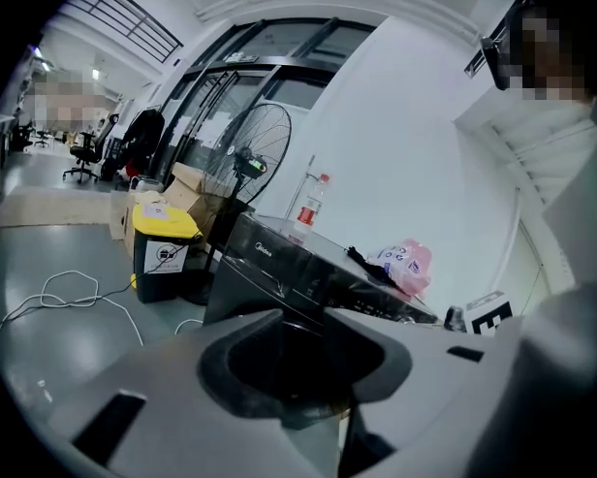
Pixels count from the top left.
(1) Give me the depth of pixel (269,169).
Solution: Approximately 114.0 centimeters
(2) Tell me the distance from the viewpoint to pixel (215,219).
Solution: Approximately 130.1 centimeters
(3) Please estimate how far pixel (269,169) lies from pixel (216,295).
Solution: Approximately 106.6 centimeters
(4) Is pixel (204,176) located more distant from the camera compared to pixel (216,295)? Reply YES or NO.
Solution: YES
